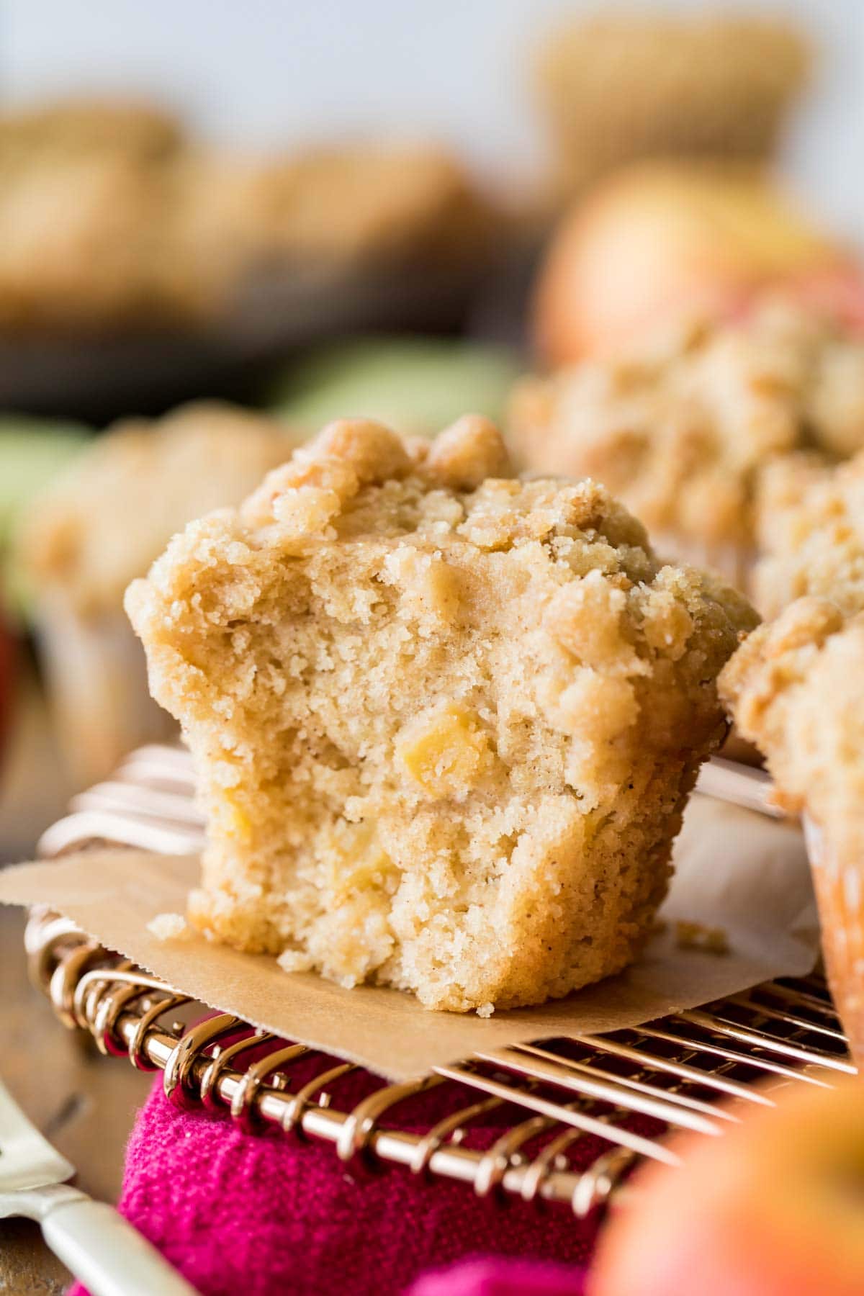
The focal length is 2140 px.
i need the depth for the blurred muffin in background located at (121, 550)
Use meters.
0.383 m
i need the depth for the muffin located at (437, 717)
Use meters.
0.247 m
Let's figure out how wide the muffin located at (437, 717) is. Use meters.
0.070 m
